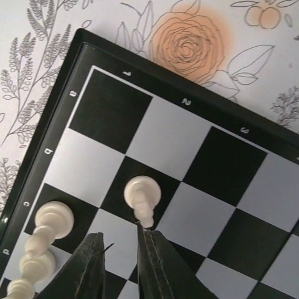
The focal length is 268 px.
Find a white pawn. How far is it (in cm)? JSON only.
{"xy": [142, 193], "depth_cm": 12.8}
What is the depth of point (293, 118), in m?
0.14
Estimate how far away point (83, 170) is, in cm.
13.8
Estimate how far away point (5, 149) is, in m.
0.15
